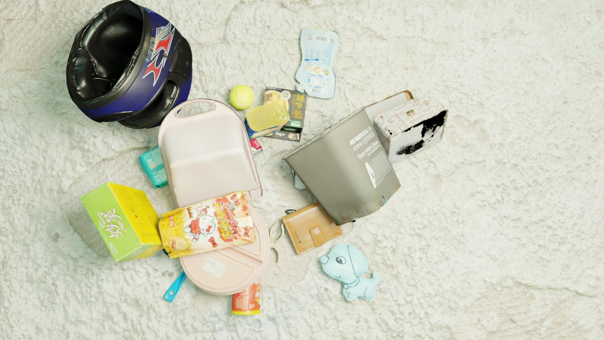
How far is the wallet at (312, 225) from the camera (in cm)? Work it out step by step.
Edges: (294, 248), (340, 227)
True size ≈ 13.0 cm
Size in the image = √((340 - 294)² + (248 - 227)²) = 51 px
Focal length ≈ 430 px
Depth = focal length · true size / size in the image = 430 · 13.0 / 51 = 109.6 cm
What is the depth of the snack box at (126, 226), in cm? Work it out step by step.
Edges: (105, 183), (147, 257)
True size ≈ 19.1 cm
Size in the image = √((147 - 105)² + (257 - 183)²) = 85 px
Depth = focal length · true size / size in the image = 430 · 19.1 / 85 = 96.6 cm
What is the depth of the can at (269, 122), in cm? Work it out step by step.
Edges: (245, 125), (288, 114)
True size ≈ 10.9 cm
Size in the image = √((288 - 245)² + (125 - 114)²) = 44 px
Depth = focal length · true size / size in the image = 430 · 10.9 / 44 = 106.5 cm
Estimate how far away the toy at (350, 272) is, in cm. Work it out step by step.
Edges: (332, 248), (372, 298)
True size ≈ 16.3 cm
Size in the image = √((372 - 332)² + (298 - 248)²) = 64 px
Depth = focal length · true size / size in the image = 430 · 16.3 / 64 = 109.5 cm
